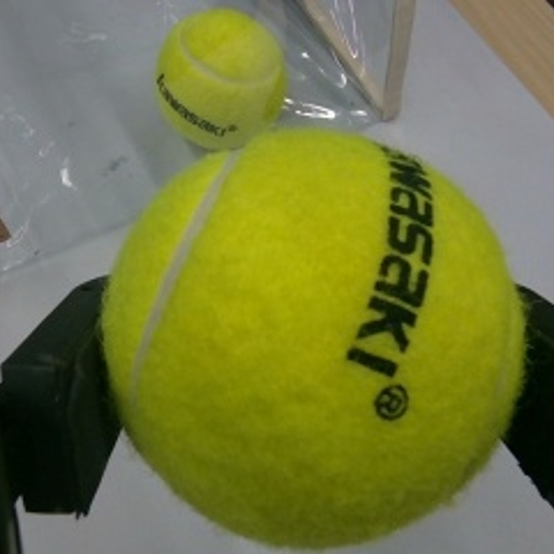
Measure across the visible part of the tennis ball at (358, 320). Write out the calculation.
Actual size: about 5.9 cm
Edges: (119, 412), (505, 265)
Size in pixels = sqrt((505 - 119)^2 + (412 - 265)^2) = 413 px
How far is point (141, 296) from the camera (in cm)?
6.7
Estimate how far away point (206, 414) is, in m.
0.064
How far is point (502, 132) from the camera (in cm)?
29.9
